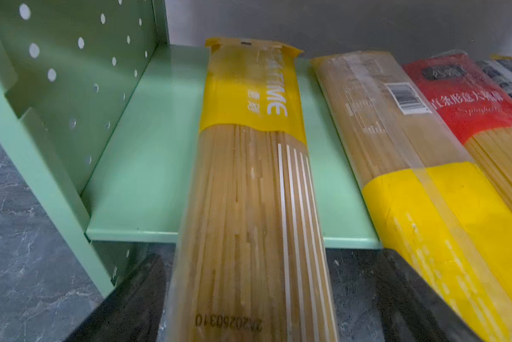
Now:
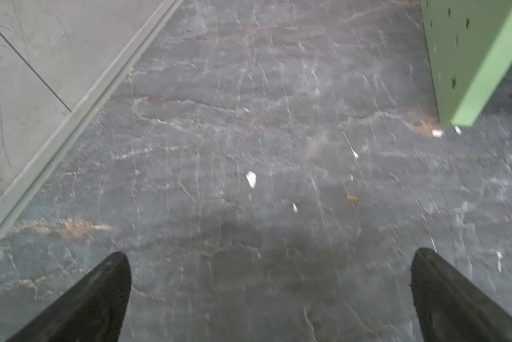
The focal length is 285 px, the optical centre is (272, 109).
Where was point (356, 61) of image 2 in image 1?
hidden
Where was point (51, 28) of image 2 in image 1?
out of view
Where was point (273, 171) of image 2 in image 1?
out of view
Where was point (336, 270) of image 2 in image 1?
out of view
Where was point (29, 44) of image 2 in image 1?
out of view
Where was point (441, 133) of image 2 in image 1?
hidden
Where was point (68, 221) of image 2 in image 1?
out of view
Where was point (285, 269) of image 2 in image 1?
out of view
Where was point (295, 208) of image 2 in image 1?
out of view
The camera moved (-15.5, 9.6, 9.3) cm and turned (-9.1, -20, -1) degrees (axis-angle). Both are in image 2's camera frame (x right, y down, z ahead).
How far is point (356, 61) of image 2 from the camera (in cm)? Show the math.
In image 1: hidden, so can't triangulate
Estimated depth ≈ 24.6 cm
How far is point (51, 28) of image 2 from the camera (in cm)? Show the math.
In image 1: out of view, so can't triangulate
Estimated depth ≈ 28.4 cm
